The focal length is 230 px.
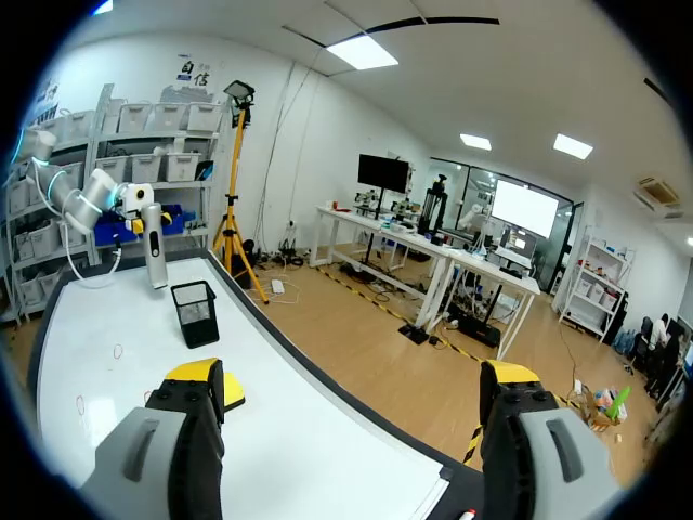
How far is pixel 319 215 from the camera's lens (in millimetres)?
2576

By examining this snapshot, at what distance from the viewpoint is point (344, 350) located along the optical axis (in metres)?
1.532

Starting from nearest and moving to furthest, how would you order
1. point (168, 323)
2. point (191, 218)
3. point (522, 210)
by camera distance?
point (168, 323) → point (522, 210) → point (191, 218)

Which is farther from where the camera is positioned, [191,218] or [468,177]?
[468,177]

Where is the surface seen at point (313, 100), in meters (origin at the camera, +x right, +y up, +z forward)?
(-0.518, 2.211, 2.451)

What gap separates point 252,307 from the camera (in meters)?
0.507

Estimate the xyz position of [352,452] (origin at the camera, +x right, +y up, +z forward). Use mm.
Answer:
(0, -250, 229)

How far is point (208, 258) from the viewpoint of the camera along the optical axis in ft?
2.263

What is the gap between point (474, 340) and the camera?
1.870 m

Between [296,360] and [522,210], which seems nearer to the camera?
[296,360]

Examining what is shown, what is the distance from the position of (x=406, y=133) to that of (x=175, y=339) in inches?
202.65

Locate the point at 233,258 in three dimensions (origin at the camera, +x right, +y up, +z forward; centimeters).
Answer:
(-109.1, 6.3, 190.0)

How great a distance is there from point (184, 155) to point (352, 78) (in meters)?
2.592

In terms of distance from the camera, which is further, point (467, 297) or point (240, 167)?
point (467, 297)

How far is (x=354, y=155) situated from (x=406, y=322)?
2.716 metres

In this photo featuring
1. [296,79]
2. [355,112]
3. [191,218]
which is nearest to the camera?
[191,218]

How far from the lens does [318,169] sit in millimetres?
2983

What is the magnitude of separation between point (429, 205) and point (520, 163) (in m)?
2.722

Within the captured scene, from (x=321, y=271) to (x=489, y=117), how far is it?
343.3cm

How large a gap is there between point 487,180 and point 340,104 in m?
3.926

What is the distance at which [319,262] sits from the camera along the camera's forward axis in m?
2.849

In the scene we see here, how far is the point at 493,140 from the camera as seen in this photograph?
3262mm

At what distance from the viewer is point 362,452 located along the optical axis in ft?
0.759
